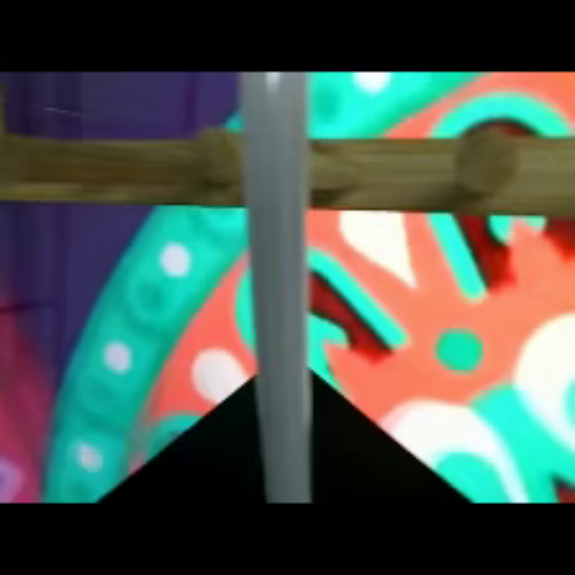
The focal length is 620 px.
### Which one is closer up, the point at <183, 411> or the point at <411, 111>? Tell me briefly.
Looks like the point at <411, 111>.

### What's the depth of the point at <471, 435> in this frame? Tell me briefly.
Its depth is about 17.8 centimetres.

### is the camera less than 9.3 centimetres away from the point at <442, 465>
no

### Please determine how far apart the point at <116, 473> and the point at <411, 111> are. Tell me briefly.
approx 16.2 centimetres

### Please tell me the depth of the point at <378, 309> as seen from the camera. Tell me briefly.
The point at <378, 309> sits about 18.4 centimetres away.

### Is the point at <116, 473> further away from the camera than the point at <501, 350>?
yes

